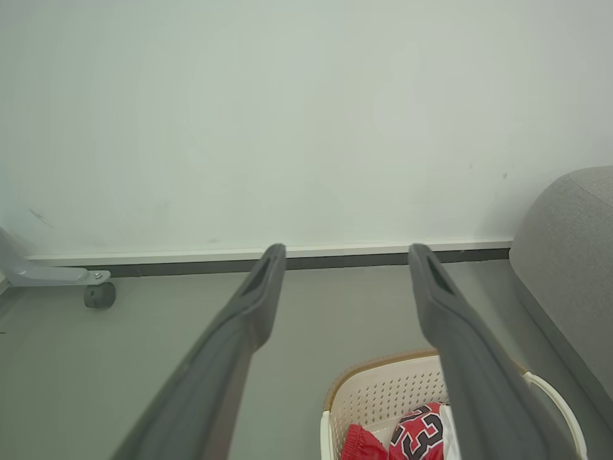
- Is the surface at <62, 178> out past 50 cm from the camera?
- Yep
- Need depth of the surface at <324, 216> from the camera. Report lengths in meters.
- 0.725 m
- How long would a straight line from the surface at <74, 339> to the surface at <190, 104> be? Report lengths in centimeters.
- 52.6 cm
